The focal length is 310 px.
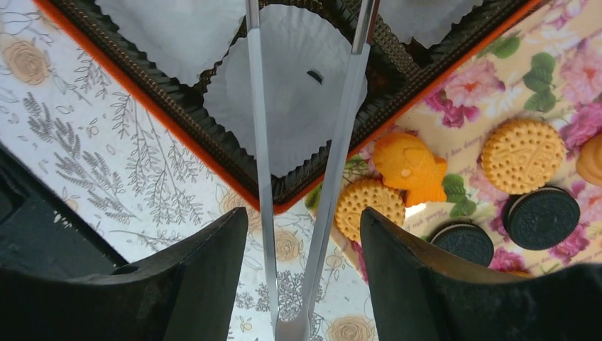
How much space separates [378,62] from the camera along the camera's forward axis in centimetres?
16.6

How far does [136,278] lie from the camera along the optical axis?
2.40 inches

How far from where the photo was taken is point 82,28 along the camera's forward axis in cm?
14.7

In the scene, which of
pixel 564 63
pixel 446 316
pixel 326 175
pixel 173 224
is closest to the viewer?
pixel 446 316

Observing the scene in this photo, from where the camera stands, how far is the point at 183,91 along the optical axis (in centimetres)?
17.6

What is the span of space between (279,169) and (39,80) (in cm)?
17.2

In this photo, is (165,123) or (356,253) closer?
(165,123)

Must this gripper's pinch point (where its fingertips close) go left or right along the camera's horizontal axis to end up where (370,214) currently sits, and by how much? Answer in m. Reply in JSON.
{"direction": "right", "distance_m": 0.028}

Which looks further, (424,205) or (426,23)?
(424,205)

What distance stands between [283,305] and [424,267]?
21.3 cm

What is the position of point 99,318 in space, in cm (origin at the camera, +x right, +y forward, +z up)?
(-3.3, 4.9, -2.3)

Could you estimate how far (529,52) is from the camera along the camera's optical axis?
0.606 ft

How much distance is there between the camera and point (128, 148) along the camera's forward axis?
0.218 m

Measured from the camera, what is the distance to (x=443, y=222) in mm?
223

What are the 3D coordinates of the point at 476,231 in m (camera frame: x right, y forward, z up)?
(0.121, 0.213, -0.040)

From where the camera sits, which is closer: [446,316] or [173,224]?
[446,316]

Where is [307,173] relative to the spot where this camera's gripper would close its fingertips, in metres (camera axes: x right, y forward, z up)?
(0.003, 0.022, 0.018)

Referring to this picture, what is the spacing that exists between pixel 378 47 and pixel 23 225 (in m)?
0.295

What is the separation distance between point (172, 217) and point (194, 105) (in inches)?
3.96

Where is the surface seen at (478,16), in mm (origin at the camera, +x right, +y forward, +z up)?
(85, 148, 77)

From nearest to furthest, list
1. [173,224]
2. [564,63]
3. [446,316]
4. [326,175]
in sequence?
[446,316], [326,175], [564,63], [173,224]

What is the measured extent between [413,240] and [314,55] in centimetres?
13.2

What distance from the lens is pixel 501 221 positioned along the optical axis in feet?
0.725

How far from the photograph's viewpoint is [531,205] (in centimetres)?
20.3

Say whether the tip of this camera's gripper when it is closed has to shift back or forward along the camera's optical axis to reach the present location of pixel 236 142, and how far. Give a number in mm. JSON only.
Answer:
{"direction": "forward", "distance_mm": 36}

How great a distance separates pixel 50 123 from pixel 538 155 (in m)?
0.329

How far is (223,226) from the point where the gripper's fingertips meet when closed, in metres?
0.048
